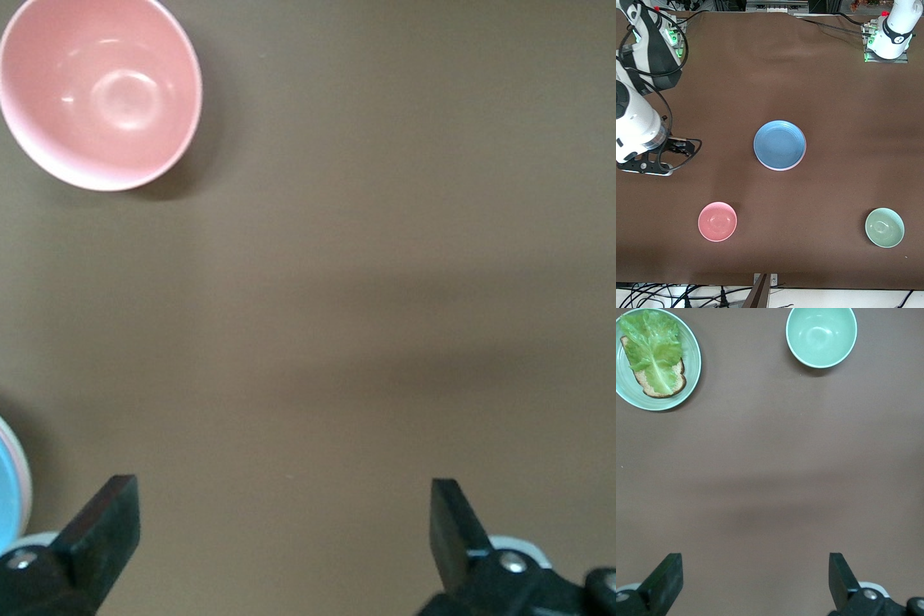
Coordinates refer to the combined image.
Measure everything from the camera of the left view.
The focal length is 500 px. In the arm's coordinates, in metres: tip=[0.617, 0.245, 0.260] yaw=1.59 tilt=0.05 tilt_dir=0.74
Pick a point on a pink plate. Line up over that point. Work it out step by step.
Pink plate: pixel (18, 452)
Where the gripper would land: (296, 331)
Offset right in the picture ≈ -0.235 m
Offset up in the picture ≈ -0.094 m
Picture right, in the arm's axes = (cos(yaw), sin(yaw)) = (cos(1.59), sin(1.59)) = (-0.019, 1.000)
Picture up, in the arm's axes = (-sin(yaw), cos(yaw)) = (-1.000, -0.019)
Move = offset right × picture right + offset up × picture up = -0.235 × (-0.019, 1.000) + (-0.094) × (-1.000, -0.019) = (0.098, -0.233) m
Target = tip + move = (0.617, 0.245) + (0.098, -0.233) = (0.715, 0.012) m
Length of the move = √(0.098² + (-0.233)²) = 0.253 m
Lined up to begin with (within 0.02 m)? 0.253 ≥ 0.02, so no
